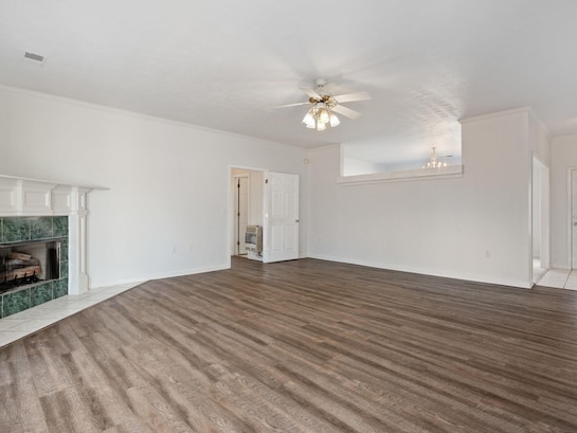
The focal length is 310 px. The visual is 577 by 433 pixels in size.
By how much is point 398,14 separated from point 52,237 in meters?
4.94

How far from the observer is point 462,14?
8.07 ft

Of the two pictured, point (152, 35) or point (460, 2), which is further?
point (152, 35)

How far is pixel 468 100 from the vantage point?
14.5 ft

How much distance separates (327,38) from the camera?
2869 mm

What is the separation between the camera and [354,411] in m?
1.89

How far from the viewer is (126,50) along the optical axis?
319cm

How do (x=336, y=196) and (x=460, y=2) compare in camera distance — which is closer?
(x=460, y=2)

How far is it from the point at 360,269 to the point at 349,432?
4.96m

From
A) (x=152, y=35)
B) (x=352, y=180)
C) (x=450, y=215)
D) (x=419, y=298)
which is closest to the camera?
(x=152, y=35)

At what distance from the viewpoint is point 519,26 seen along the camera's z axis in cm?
260

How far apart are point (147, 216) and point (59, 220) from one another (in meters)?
1.28

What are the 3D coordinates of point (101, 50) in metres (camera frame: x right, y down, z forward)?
(-1.91, -1.70, 3.21)

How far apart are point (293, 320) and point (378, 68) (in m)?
3.03

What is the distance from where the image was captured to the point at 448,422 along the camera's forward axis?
1754mm

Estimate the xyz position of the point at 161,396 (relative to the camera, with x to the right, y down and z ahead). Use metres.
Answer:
(-0.84, 1.20, 2.08)

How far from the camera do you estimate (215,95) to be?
439cm

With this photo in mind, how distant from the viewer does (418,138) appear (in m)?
7.01

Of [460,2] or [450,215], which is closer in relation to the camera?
[460,2]

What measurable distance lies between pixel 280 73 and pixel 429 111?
2.83m

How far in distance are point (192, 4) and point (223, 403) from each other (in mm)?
2949

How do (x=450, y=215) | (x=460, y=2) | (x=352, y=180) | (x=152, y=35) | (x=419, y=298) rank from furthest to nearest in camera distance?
(x=352, y=180)
(x=450, y=215)
(x=419, y=298)
(x=152, y=35)
(x=460, y=2)

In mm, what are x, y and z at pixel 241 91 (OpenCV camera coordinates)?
(-628, -1712, 4213)
